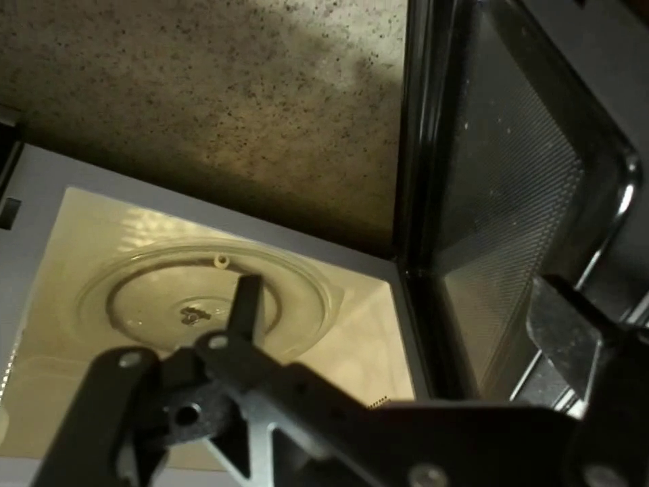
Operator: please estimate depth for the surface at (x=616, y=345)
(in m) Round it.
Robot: 0.12 m.
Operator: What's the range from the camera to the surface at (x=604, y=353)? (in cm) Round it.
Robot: 12 cm.
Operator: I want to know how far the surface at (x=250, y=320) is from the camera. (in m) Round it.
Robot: 0.13 m.
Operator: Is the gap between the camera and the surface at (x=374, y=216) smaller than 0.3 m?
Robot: No.
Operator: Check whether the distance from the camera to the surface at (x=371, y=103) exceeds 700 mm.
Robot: No.
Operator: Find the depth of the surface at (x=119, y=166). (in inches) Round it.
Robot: 17 in.
